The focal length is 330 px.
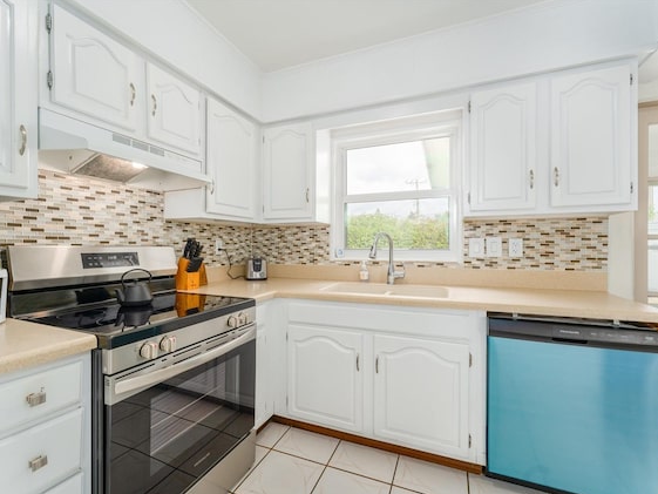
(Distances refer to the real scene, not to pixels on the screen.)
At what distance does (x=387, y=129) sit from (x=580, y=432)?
206 centimetres

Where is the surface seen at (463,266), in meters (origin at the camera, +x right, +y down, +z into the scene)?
(0.89, 0.13, 2.20)

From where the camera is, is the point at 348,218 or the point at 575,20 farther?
the point at 348,218

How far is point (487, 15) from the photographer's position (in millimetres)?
1853

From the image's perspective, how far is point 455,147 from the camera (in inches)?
91.9

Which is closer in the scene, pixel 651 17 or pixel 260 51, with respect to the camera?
pixel 651 17

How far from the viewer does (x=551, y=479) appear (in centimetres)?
147

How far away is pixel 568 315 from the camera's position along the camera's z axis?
1.44m

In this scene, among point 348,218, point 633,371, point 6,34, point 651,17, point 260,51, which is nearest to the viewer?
point 6,34

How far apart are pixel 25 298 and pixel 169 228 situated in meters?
0.87

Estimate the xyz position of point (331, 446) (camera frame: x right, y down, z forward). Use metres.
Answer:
(0.01, 1.13, 1.85)

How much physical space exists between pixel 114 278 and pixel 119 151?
2.30 ft

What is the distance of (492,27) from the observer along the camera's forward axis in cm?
187

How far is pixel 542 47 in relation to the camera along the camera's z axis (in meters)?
1.78

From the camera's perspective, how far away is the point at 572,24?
68.0 inches

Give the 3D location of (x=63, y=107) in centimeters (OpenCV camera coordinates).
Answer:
(-102, -54, 122)

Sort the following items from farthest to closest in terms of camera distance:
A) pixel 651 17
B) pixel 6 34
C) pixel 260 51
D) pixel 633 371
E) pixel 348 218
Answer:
pixel 348 218, pixel 260 51, pixel 651 17, pixel 633 371, pixel 6 34

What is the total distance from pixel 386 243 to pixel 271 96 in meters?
1.39

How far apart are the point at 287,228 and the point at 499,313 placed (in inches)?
67.0

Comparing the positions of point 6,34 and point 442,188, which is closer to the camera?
point 6,34

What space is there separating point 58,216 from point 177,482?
1.24 metres

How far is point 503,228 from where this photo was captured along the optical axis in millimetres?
2113

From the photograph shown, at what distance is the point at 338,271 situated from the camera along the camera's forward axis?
2503 millimetres
